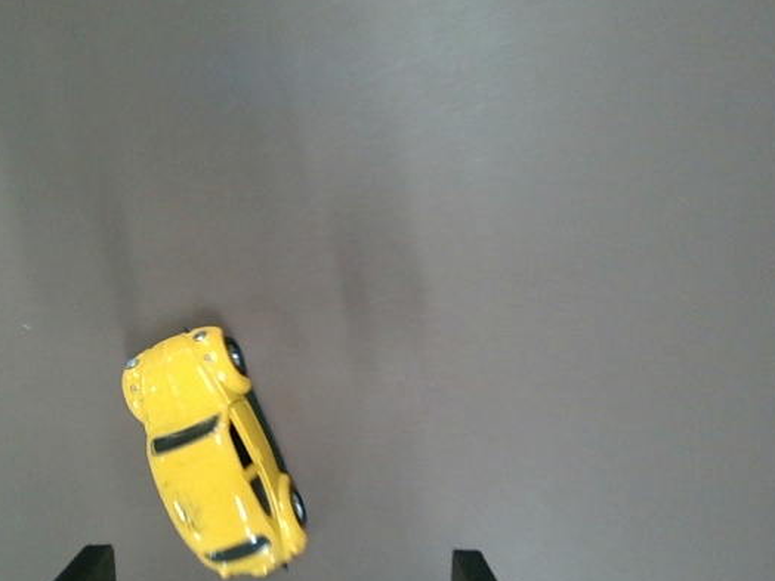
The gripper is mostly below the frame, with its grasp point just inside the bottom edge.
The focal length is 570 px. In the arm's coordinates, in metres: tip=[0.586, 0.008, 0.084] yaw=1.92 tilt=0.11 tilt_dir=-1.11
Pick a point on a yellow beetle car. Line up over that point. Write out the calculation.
Yellow beetle car: at (231, 498)
Where the gripper would land: (319, 465)
Error right in the image ≈ -0.029 m
Error up in the image ≈ 0.000 m
Image right, in the arm's axes = (cos(yaw), sin(yaw)) = (cos(1.92), sin(1.92)) = (-0.342, 0.940)
Image up, in the arm's axes = (-sin(yaw), cos(yaw)) = (-0.940, -0.342)
Move = error right * image right + error up * image up = -0.029 * (-0.342, 0.940) + 0.000 * (-0.940, -0.342) = (0.010, -0.027) m
Goal = tip + move = (0.586, 0.008) + (0.010, -0.027) = (0.596, -0.019) m
Distance to move = sqrt(0.010^2 + (-0.027)^2) = 0.029 m
Lined up already (within 0.02 m)? 0.029 >= 0.02, so no
